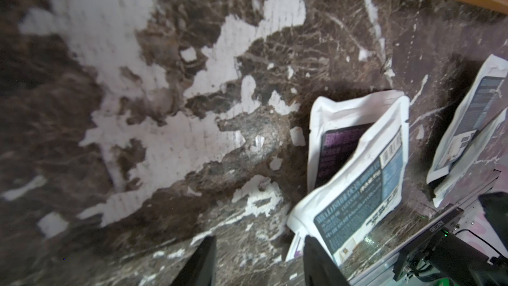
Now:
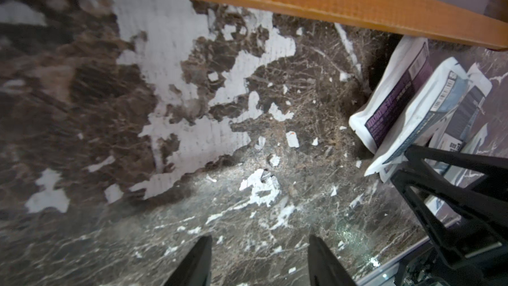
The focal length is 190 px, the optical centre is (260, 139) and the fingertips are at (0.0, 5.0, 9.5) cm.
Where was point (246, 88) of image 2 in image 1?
[237, 71]
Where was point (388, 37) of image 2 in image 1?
[420, 3]
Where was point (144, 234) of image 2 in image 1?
[108, 268]
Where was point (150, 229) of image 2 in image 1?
[116, 261]
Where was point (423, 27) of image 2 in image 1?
out of view
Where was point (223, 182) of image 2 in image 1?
[211, 195]
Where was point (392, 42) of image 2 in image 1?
[423, 9]
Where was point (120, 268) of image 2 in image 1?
out of view
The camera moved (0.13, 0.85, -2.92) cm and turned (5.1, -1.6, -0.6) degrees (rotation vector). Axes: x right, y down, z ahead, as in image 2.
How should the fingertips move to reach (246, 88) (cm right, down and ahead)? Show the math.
In image 1: (237, 71)
Lens distortion: small
Corrected for the turn = (237, 71) rotated by (-5.1, 1.6, 0.6) degrees = (244, 90)
Shift in x = 244 - 246 = -2 px, too small to triangulate
Depth ≈ 11.1 cm
Right of the camera ≈ -0.8 cm
Down from the camera ≈ -2.8 cm
From the fingertips = (right, down, depth) - fingertips = (-0.8, -2.8, 11.1) - (0.0, 5.0, 9.5) = (-0.8, -7.8, 1.6) cm
Would closing now pinch that exact spot? no
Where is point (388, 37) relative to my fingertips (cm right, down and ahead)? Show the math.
In image 1: (420, 3)
Lens distortion: small
Corrected for the turn = (420, 3) rotated by (-5.1, 1.6, 0.6) degrees = (421, 26)
Shift in x = 421 - 388 = 33 px
Pixels from centre = 421 - 260 = 161 px
Depth = (focal length · move right - pixels from centre · move ahead) / shift = (190 · 0.13 - 161 · (-2.92)) / 33 = (24.7 - (-470.12)) / 33 = 494.82 / 33 = 15.0 cm
Right of the camera ≈ 10.1 cm
Down from the camera ≈ -7.6 cm
From the fingertips = (right, down, depth) - fingertips = (10.1, -7.6, 15.0) - (0.0, 5.0, 9.5) = (10.1, -12.6, 5.5) cm
Would closing now pinch that exact spot? no
